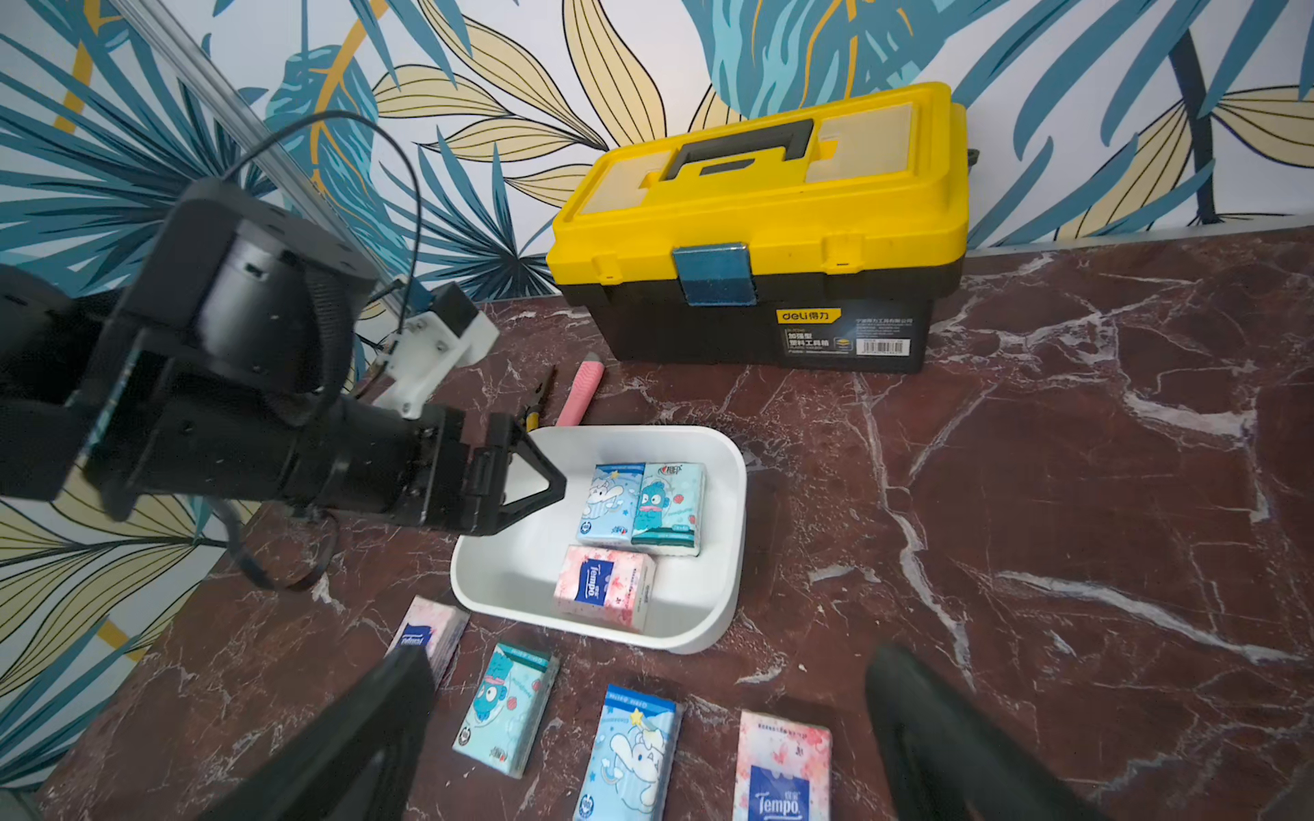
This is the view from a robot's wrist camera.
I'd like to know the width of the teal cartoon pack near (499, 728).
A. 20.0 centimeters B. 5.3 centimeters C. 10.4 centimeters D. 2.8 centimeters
B
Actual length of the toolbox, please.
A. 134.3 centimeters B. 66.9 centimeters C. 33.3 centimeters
C
